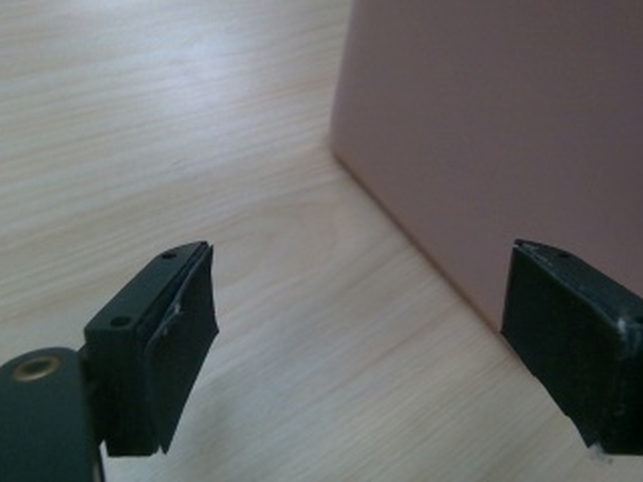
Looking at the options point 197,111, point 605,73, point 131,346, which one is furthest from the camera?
point 197,111

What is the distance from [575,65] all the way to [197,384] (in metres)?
0.136

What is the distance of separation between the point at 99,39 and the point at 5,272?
0.444 feet

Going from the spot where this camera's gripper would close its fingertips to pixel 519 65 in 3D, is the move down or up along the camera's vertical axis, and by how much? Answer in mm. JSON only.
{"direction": "up", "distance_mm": 55}

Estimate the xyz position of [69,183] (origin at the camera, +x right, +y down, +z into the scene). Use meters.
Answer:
(-0.097, -0.022, 0.167)

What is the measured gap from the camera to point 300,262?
16.5cm

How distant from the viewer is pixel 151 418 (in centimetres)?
6.7

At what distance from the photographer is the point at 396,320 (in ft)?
0.518

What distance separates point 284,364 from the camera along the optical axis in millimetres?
142

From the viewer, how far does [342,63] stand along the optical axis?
6.67 inches

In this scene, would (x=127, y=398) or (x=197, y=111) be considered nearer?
(x=127, y=398)

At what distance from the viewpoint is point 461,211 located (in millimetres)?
153

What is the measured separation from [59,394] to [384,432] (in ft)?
0.338

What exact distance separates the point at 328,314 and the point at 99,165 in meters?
0.109

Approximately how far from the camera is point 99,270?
149mm

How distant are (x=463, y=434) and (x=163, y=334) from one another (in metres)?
0.108

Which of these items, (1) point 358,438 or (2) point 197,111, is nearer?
(1) point 358,438

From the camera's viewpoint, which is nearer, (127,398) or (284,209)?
(127,398)

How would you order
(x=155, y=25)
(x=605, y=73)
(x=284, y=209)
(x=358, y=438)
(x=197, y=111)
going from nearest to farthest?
1. (x=605, y=73)
2. (x=358, y=438)
3. (x=284, y=209)
4. (x=197, y=111)
5. (x=155, y=25)

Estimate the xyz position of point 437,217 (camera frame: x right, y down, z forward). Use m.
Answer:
(0.043, -0.009, 0.163)

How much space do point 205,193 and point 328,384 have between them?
0.089m

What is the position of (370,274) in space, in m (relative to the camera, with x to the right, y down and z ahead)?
(0.019, 0.013, 0.167)

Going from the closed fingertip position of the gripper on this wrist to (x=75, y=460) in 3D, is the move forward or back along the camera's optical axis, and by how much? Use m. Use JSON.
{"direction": "back", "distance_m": 0.066}

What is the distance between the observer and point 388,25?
14.4 cm

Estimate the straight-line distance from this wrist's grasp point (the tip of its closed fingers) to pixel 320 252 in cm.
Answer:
5.6

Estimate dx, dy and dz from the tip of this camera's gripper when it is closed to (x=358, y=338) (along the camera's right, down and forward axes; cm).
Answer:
(0.4, 2.6, 3.8)

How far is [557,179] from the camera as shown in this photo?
0.123 meters
